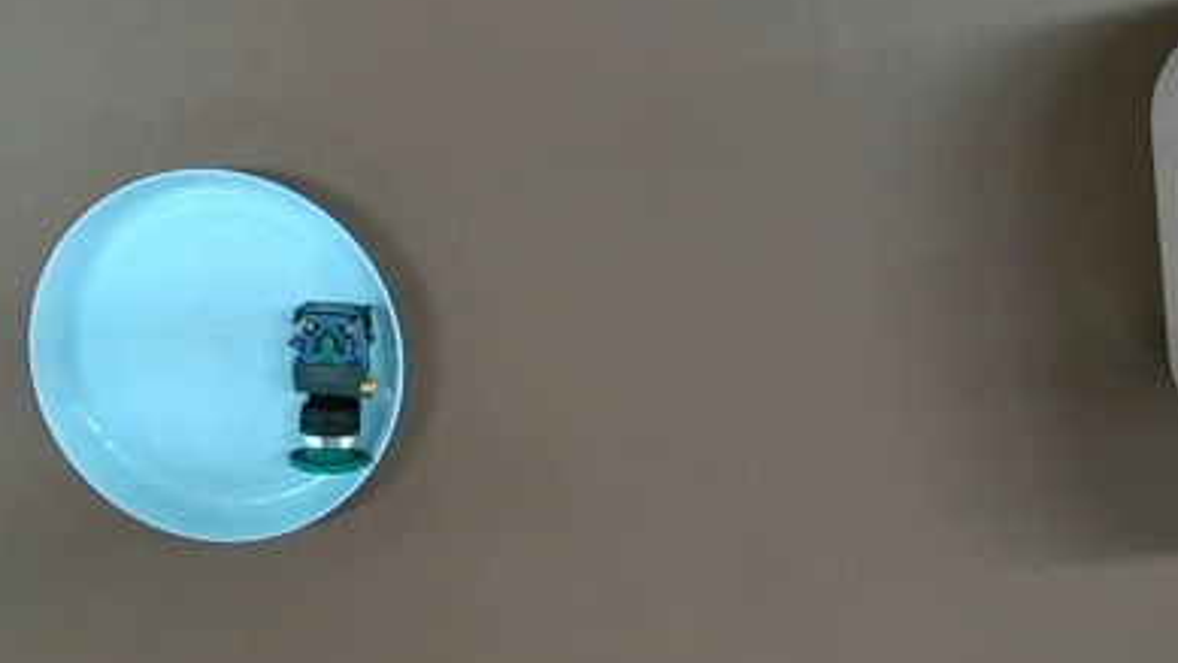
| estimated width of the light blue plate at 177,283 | 182 mm |
